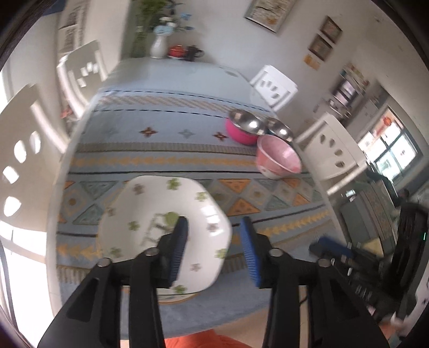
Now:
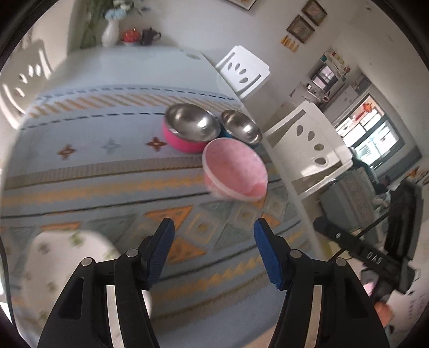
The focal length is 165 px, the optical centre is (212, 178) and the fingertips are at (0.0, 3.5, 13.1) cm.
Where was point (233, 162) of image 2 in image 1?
[277, 152]
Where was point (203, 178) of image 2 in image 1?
[255, 163]
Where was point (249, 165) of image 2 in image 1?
[287, 155]
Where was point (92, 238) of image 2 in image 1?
[189, 182]
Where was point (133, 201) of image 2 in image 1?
[208, 170]
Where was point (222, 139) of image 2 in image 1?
[269, 135]
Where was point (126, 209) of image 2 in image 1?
[204, 175]
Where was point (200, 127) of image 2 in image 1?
[251, 127]
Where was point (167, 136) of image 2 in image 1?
[229, 130]
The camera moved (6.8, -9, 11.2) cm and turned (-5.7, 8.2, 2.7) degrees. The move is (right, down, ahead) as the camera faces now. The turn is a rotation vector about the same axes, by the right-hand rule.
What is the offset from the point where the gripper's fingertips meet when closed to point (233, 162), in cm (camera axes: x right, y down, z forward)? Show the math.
Same point in image 1: (277, 152)
Lens distortion: small
With the camera's turn undone = (277, 152) rotated by (5.7, -8.2, -2.7) degrees = (250, 134)
Disparity in y = 134 - 162 = -28 px
Pixels from centre = 134 - 178 = -44 px
Depth = (focal length * move down - pixels from centre * move ahead) / disparity = (165 * (-9) - (-44) * 11.2) / (-28) = (-1485 - (-492.8)) / (-28) = -992.2 / (-28) = 35.4 cm
Right of the camera = (x - centre x) * depth / focal length = (233 - 212) * 35.4 / 165 = 4.5 cm
Down from the camera = (y - centre y) * depth / focal length = (162 - 178) * 35.4 / 165 = -3.4 cm
From the fingertips = (right, down, depth) - fingertips = (4.5, -3.4, 35.4) - (0.0, 3.5, 13.1) = (4.5, -6.9, 22.3) cm
If I closed now, would that point be between the fingertips? no
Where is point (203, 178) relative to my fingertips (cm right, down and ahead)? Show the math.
Same point in image 1: (255, 163)
Lens distortion: small
With the camera's turn undone = (255, 163) rotated by (5.7, -8.2, -2.7) degrees = (230, 145)
Disparity in y = 145 - 178 = -33 px
Pixels from centre = 145 - 178 = -33 px
Depth = (focal length * move down - pixels from centre * move ahead) / disparity = (165 * (-9) - (-33) * 11.2) / (-33) = (-1485 - (-369.6)) / (-33) = -1115.4 / (-33) = 33.8 cm
Right of the camera = (x - centre x) * depth / focal length = (203 - 212) * 33.8 / 165 = -1.8 cm
Down from the camera = (y - centre y) * depth / focal length = (178 - 178) * 33.8 / 165 = 0.0 cm
From the fingertips = (right, down, depth) - fingertips = (-1.8, 0.0, 33.8) - (0.0, 3.5, 13.1) = (-1.8, -3.5, 20.7) cm
If I closed now, would that point be between the fingertips? no
